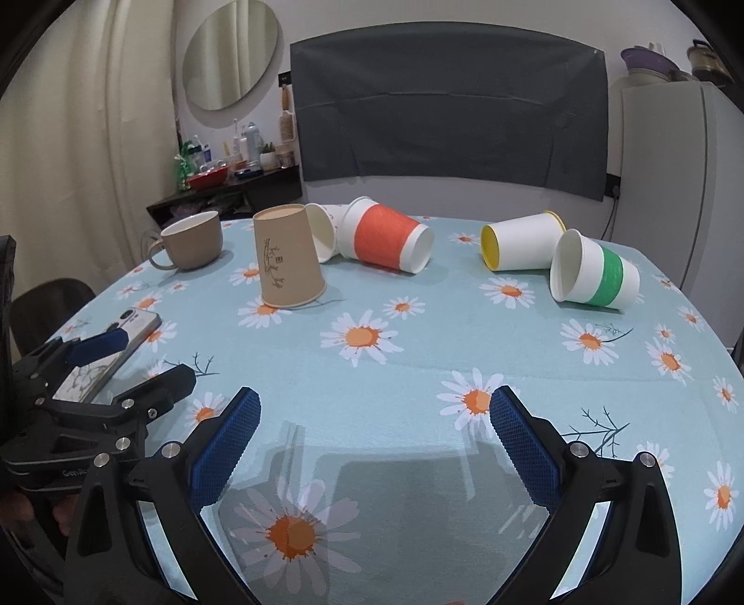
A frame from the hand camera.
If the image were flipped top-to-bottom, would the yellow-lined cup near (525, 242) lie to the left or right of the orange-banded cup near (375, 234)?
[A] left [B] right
[B]
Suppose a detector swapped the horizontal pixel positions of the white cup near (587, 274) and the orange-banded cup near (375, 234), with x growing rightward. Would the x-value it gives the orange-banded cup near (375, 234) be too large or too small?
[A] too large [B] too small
[A]
